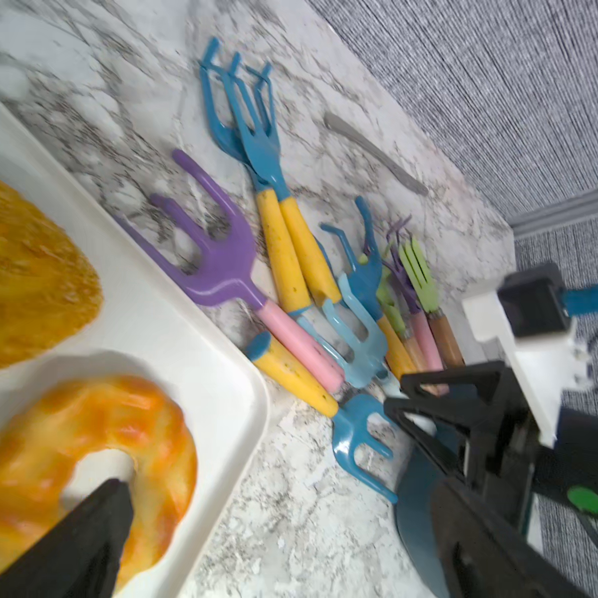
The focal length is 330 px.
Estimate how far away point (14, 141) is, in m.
0.188
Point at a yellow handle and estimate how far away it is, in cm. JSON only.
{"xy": [319, 277], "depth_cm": 30.5}
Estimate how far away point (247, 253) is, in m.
0.259
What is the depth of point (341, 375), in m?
0.300
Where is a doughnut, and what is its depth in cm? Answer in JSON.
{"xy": [90, 416], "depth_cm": 16.8}
